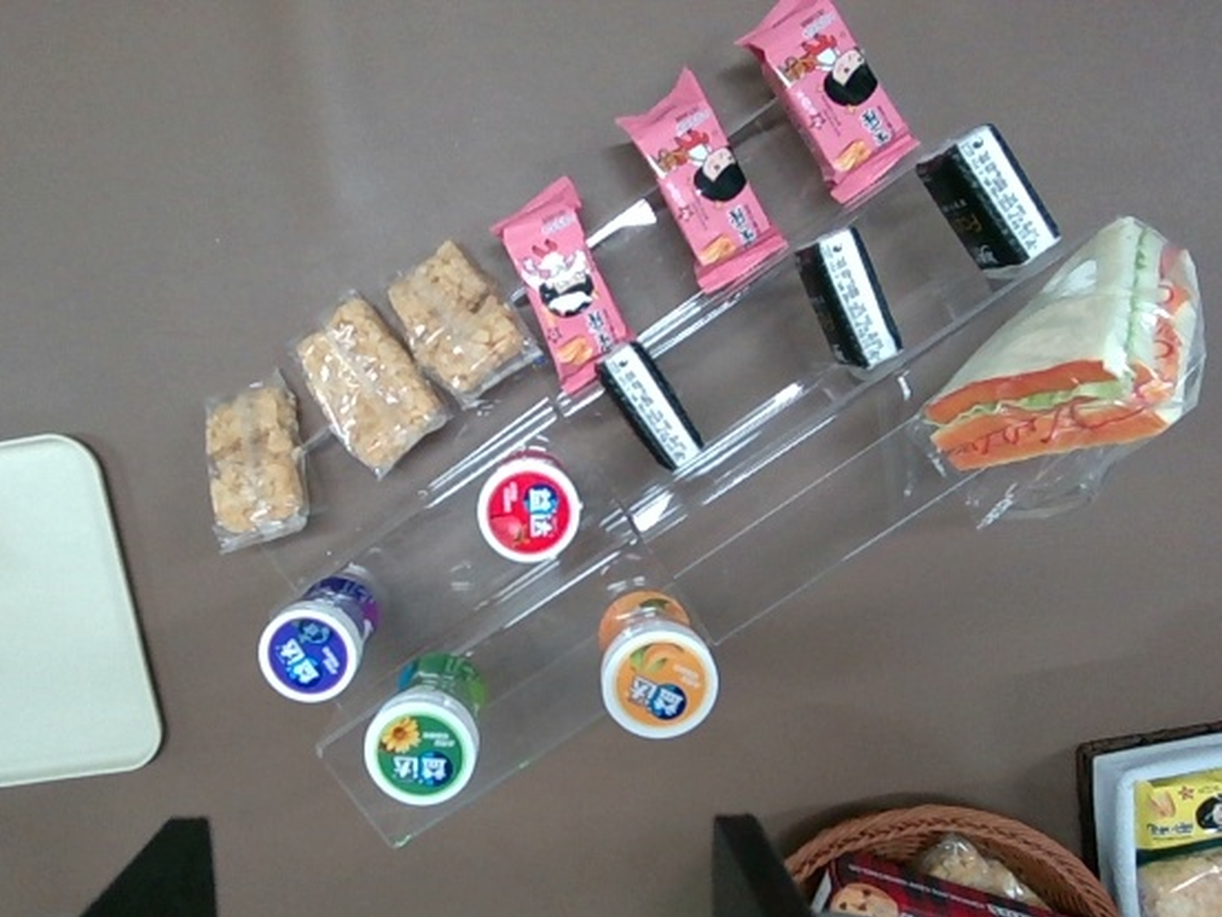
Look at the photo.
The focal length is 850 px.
Query: Does nudging the jar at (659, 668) toward the left edge of the picture mean closing in on the lid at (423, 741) sideways?
A) no
B) yes
Result: B
Query: A tight bounding box around the lid must grow to also include the jar. Which side edge has to be pushed outward, the left or right one?
A) right
B) left
Result: A
